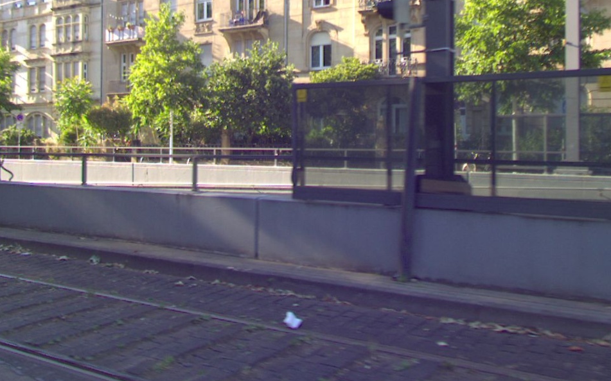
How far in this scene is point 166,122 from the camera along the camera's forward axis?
114 ft

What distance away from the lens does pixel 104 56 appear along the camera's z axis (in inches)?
1802

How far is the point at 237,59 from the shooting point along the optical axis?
3354 centimetres

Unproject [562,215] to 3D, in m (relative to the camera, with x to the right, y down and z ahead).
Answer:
(2.09, 0.18, 5.48)

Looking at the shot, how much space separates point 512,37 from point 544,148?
771 inches

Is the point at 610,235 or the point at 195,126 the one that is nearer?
the point at 610,235

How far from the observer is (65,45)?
4689 cm

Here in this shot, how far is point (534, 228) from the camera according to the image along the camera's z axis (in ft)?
18.4

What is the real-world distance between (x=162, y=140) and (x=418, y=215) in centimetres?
3068

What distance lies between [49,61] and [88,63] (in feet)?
16.1

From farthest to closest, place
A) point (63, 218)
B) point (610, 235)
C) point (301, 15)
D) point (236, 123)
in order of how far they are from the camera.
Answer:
point (301, 15) → point (236, 123) → point (63, 218) → point (610, 235)

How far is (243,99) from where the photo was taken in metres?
31.2

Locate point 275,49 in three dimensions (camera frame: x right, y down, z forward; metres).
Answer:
(-1.88, -8.33, 38.26)

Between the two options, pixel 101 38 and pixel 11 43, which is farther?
pixel 11 43

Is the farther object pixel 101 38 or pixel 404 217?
pixel 101 38

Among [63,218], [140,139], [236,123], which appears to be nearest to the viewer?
[63,218]

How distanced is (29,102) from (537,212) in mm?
51651

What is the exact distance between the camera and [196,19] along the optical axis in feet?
137

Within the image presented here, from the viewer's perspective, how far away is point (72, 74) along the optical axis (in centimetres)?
4657

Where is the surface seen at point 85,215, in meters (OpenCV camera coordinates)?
(-2.94, 0.32, 8.40)

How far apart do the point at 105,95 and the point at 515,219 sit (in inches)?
1737

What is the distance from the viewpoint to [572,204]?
17.8 ft

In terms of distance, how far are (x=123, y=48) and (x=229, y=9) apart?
9.34 meters
